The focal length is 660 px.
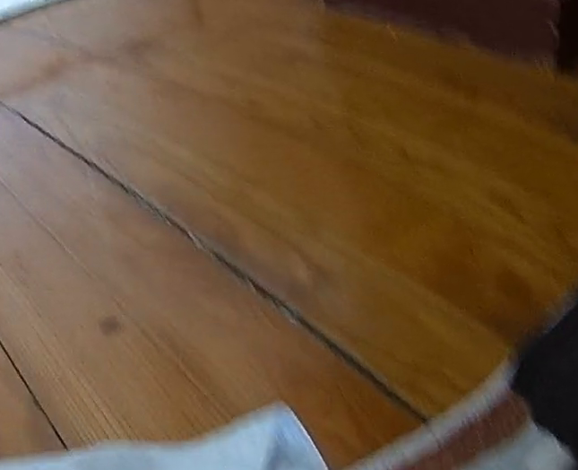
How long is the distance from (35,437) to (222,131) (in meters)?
0.32

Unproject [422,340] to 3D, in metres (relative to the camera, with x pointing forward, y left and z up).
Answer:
(0.326, -0.068, -0.049)

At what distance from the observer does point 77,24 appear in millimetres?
894

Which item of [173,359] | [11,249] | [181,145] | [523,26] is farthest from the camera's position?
[523,26]

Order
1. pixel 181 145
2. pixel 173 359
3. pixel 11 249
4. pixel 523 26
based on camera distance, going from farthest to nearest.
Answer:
pixel 523 26, pixel 181 145, pixel 11 249, pixel 173 359

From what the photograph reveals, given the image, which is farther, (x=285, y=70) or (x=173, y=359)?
(x=285, y=70)

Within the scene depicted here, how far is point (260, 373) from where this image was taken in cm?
31.0

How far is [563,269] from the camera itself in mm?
373

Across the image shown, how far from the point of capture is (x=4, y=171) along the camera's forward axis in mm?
513

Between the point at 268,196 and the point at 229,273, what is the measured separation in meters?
0.09

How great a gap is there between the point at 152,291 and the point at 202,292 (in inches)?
1.13

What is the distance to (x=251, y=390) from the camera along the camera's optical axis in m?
0.30

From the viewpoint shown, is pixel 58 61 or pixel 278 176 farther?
pixel 58 61

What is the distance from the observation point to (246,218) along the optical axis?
0.42m

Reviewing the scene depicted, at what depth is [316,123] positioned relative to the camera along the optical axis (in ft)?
1.77

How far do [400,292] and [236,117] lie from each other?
10.20 inches

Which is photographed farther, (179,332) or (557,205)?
(557,205)

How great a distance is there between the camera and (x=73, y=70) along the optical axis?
2.353 ft

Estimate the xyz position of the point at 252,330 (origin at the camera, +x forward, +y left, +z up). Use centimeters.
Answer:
(33.6, 1.8, -4.8)

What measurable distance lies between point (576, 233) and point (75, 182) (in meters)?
0.36

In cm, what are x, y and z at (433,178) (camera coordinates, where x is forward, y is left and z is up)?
(46.1, -10.2, 4.2)

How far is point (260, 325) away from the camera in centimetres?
33.9
